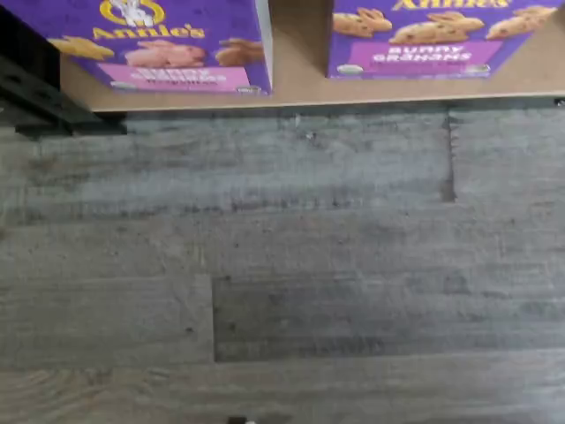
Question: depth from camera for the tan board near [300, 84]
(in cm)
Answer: 46.0 centimeters

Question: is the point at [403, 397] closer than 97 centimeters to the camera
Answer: Yes

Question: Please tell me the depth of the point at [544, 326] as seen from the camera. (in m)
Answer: 0.507 meters

